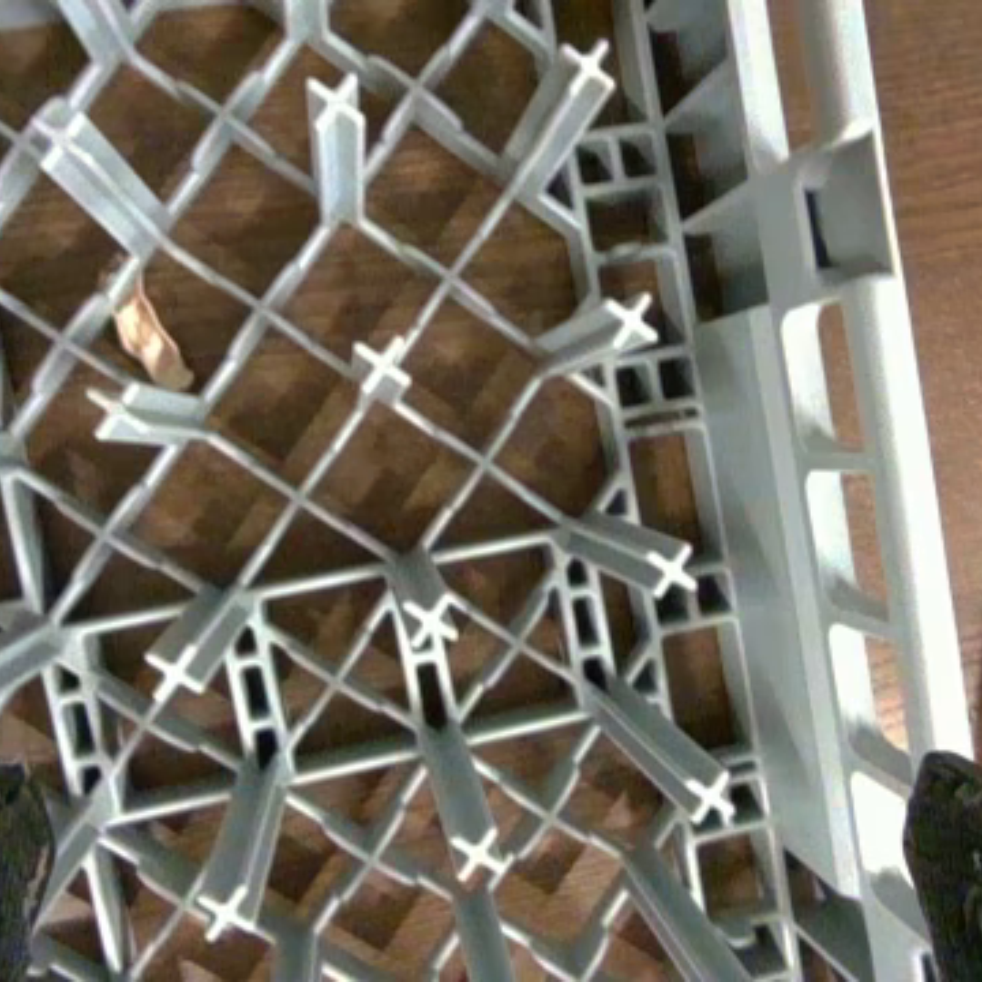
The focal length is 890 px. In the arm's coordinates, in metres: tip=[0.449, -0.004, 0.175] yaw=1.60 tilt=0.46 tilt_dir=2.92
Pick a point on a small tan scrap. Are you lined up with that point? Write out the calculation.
Small tan scrap: at (156, 334)
Spot straight below the gripper: (420, 623)
Error right in the image: about -0.075 m
Error up in the image: about 0.077 m
Image right, in the arm's axes = (cos(yaw), sin(yaw)) = (cos(1.60), sin(1.60)) = (-0.029, 1.000)
Image up, in the arm's axes = (-sin(yaw), cos(yaw)) = (-1.000, -0.029)
Move = error right * image right + error up * image up = -0.075 * (-0.029, 1.000) + 0.077 * (-1.000, -0.029) = (-0.075, -0.077) m
Goal = tip + move = (0.449, -0.004) + (-0.075, -0.077) = (0.374, -0.081) m
Distance to move = sqrt((-0.075)^2 + (-0.077)^2) = 0.107 m
Lined up (within 0.02 m)? 0.107 >= 0.02, so no
